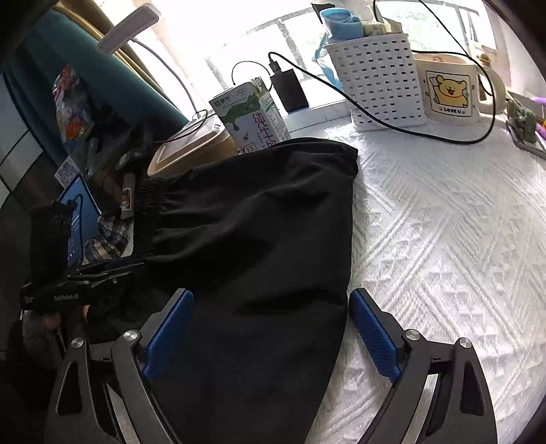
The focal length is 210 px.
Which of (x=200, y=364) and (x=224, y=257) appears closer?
(x=200, y=364)

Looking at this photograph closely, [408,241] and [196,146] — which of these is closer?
[408,241]

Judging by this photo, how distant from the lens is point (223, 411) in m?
0.095

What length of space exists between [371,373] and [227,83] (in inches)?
85.31

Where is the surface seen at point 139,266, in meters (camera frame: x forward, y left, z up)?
(0.188, 0.134, -0.032)

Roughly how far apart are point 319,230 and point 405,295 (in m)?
0.075

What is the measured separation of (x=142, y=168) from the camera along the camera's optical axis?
0.396 meters

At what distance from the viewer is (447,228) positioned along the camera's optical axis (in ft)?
0.388

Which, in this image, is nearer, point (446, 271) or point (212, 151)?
point (446, 271)

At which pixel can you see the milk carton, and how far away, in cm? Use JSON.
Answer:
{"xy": [252, 116], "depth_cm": 24.8}

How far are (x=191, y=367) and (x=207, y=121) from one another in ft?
1.239

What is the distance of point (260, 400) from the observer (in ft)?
0.312

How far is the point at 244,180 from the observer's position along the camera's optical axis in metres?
0.207

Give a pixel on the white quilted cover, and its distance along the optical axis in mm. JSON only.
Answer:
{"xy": [443, 222], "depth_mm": 123}

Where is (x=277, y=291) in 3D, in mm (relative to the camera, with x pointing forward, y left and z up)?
(135, -6, -37)

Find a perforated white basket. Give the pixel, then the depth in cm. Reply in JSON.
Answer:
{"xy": [378, 81], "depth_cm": 17.5}

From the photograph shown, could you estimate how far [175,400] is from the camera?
0.328 feet

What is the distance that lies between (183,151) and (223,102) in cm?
11.9

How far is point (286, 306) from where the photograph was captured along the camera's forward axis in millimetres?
131

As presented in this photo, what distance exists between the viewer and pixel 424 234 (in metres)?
0.127
